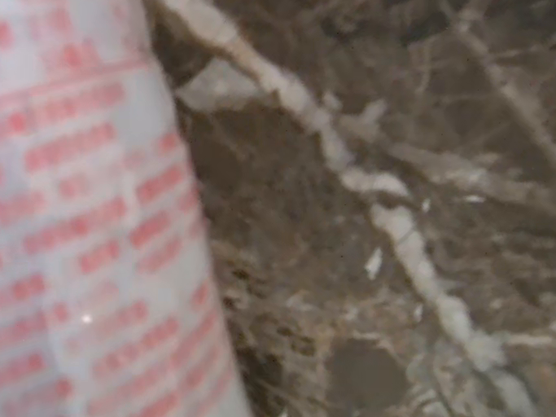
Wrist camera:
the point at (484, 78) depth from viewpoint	108 mm.
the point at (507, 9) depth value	107 mm.
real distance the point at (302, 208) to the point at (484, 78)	36 mm.
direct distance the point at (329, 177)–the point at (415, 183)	15 mm.
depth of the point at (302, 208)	104 mm.
